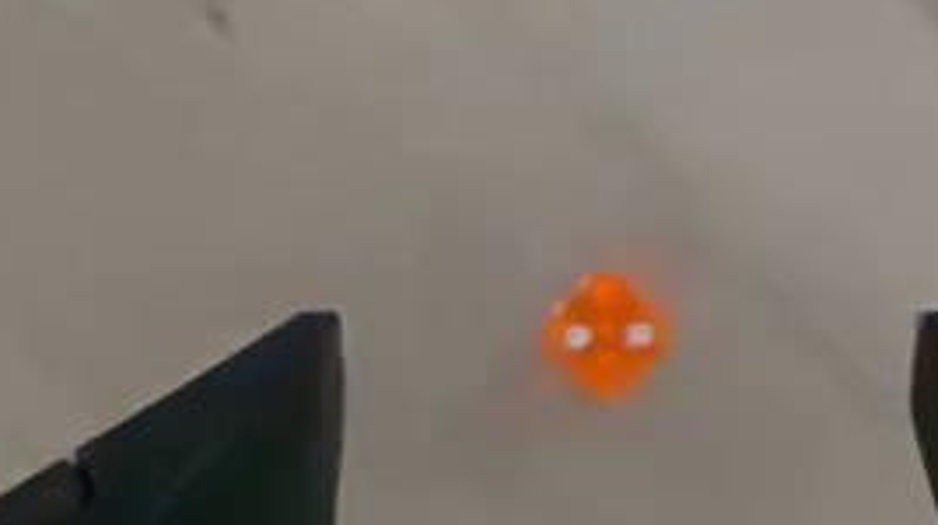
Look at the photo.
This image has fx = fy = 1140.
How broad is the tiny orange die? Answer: 1.7 cm
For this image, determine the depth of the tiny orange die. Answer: 16.7 cm
